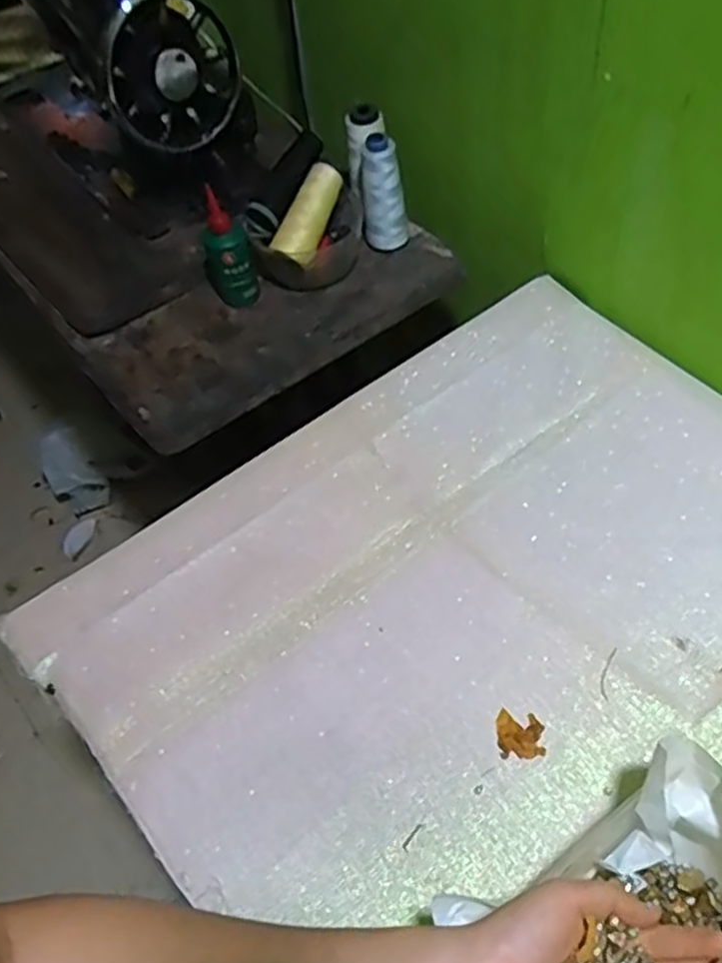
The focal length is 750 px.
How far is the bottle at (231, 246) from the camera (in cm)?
75.4
